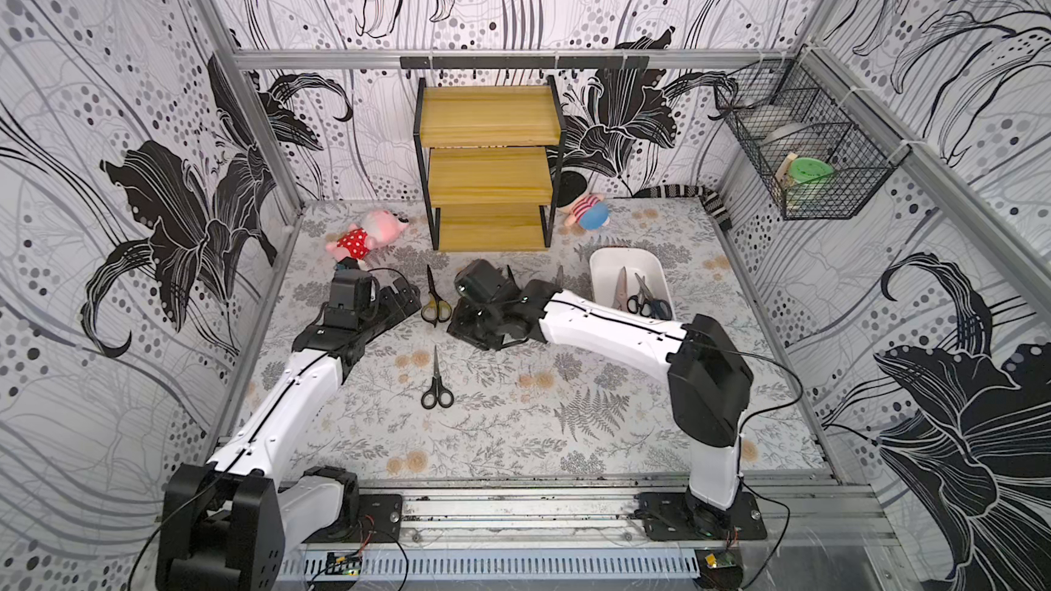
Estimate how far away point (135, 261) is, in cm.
71.2
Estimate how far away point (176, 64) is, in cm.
79.2
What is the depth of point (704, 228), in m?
1.182
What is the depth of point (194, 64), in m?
0.846
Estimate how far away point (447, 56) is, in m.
0.926
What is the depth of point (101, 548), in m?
0.649
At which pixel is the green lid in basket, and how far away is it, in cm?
(802, 170), 81.0 cm
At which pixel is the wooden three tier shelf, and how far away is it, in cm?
(489, 153), 113.4 cm
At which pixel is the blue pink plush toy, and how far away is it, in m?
(591, 213), 1.138 m
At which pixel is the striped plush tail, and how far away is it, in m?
(710, 198), 1.234 m
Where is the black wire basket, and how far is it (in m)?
(811, 139), 0.802 m
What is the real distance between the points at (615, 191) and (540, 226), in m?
0.258
